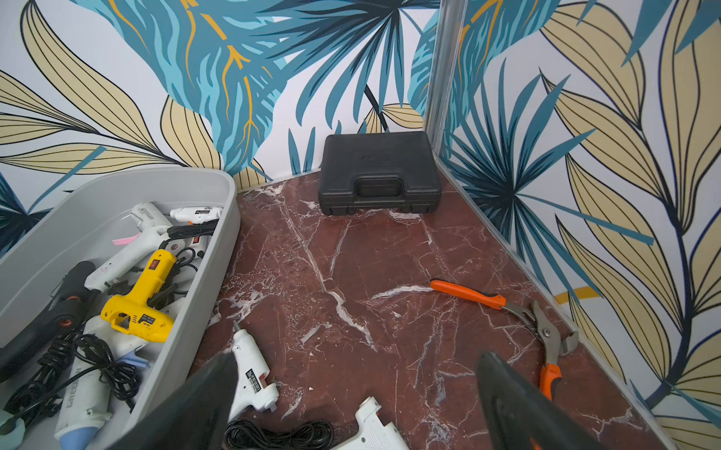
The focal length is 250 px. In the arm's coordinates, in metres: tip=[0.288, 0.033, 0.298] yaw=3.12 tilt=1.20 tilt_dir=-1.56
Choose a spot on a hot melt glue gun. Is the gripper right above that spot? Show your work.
Hot melt glue gun: at (128, 313)
Spot straight below the gripper: (372, 435)
Offset right in the image ≈ -0.335 m
Offset up in the image ≈ 0.120 m
Image right, in the arm's axes = (cos(yaw), sin(yaw)) = (cos(3.12), sin(3.12)) = (-1.000, 0.022)
Image up, in the arm's axes = (-sin(yaw), cos(yaw)) = (-0.022, -1.000)
Move = offset right × image right + offset up × image up = -0.335 × (-1.000, 0.022) + 0.120 × (-0.022, -1.000) = (0.332, -0.127) m
Target = tip + move = (0.288, 0.033) + (0.332, -0.127) = (0.620, -0.094) m
Length of the move = √(0.332² + (-0.127)²) = 0.355 m
Lined up (within 0.02 m)? 0.355 ≥ 0.02, so no
